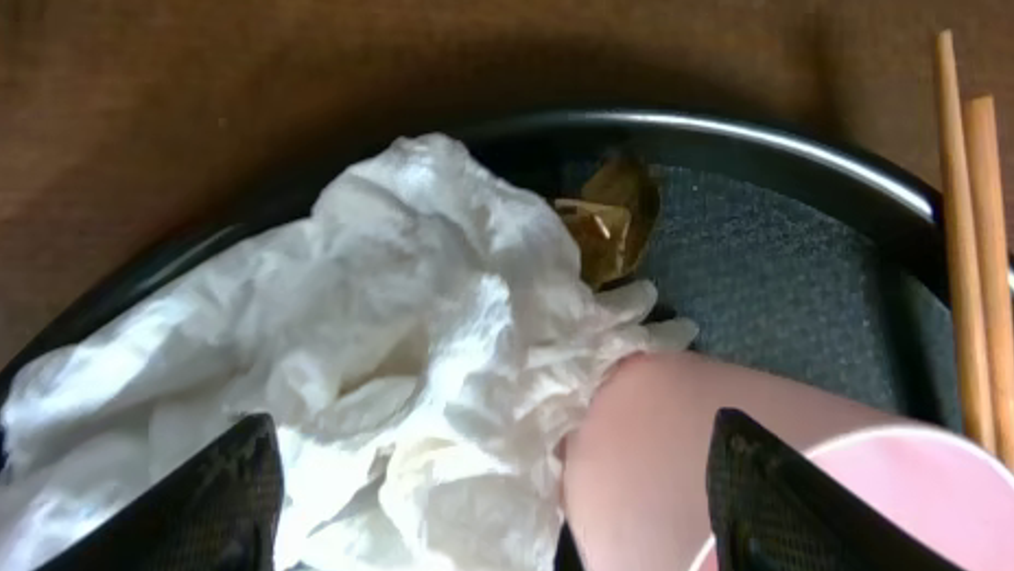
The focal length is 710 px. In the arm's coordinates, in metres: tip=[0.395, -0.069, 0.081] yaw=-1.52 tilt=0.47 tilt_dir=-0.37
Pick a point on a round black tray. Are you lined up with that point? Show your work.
Round black tray: at (796, 252)
Going straight down, the gripper lands at: (457, 381)
Error right in the picture ≈ 0.106 m
Error up in the picture ≈ 0.016 m
Picture right, in the arm's axes = (cos(yaw), sin(yaw)) = (cos(-1.52), sin(-1.52)) = (0.051, -0.999)
Picture up, in the arm's axes = (-sin(yaw), cos(yaw)) = (0.999, 0.051)
Move = error right × picture right + error up × picture up = 0.106 × (0.051, -0.999) + 0.016 × (0.999, 0.051) = (0.021, -0.105) m
New position = tip + move = (0.395, -0.069) + (0.021, -0.105) = (0.416, -0.174) m
Distance to move = √(0.021² + (-0.105)²) = 0.107 m
Lined up (within 0.02 m)? 0.107 ≥ 0.02, so no
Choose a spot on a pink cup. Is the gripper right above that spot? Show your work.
Pink cup: at (908, 467)
Going straight down, the gripper lands at: (457, 381)
Error right in the picture ≈ 0.077 m
Error up in the picture ≈ -0.014 m
Picture right, in the arm's axes = (cos(yaw), sin(yaw)) = (cos(-1.52), sin(-1.52)) = (0.051, -0.999)
Picture up, in the arm's axes = (-sin(yaw), cos(yaw)) = (0.999, 0.051)
Move = error right × picture right + error up × picture up = 0.077 × (0.051, -0.999) + (-0.014) × (0.999, 0.051) = (-0.010, -0.078) m
New position = tip + move = (0.395, -0.069) + (-0.010, -0.078) = (0.385, -0.147) m
Distance to move = √((-0.010)² + (-0.078)²) = 0.079 m
Lined up (within 0.02 m)? 0.079 ≥ 0.02, so no
